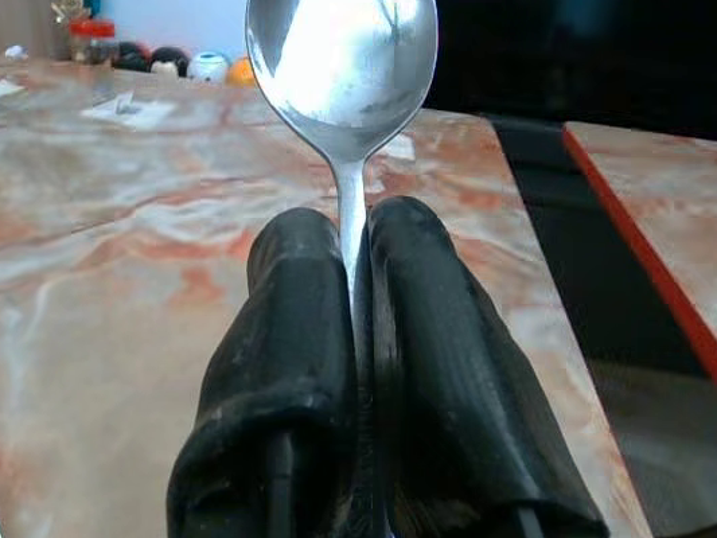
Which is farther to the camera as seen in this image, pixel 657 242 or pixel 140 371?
pixel 657 242

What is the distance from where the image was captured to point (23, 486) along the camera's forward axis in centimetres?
20.3

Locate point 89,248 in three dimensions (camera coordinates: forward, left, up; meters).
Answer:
(0.361, 0.184, 0.014)

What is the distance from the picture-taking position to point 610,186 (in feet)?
1.888

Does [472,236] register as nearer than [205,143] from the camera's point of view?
Yes

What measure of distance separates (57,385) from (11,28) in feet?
3.928

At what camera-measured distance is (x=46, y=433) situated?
0.743ft

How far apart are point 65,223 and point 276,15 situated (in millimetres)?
337

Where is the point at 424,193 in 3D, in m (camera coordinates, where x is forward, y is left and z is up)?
(0.521, -0.062, 0.072)

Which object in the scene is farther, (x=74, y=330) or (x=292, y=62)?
(x=74, y=330)

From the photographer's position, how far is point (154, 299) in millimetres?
320

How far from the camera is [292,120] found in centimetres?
11.3

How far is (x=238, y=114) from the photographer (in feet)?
2.219

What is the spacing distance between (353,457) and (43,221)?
39.5cm

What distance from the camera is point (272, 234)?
8.8 centimetres

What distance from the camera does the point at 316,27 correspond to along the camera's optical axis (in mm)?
115

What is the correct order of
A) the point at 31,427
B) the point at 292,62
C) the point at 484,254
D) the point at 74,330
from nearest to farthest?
1. the point at 292,62
2. the point at 31,427
3. the point at 74,330
4. the point at 484,254

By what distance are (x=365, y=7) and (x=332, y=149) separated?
0.032 meters

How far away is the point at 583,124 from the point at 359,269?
31.87 inches

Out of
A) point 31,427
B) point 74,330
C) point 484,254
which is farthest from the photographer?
point 484,254

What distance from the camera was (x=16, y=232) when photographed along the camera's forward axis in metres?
0.368

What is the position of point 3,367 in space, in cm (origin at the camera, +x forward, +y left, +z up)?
(25.6, 17.5, -4.9)
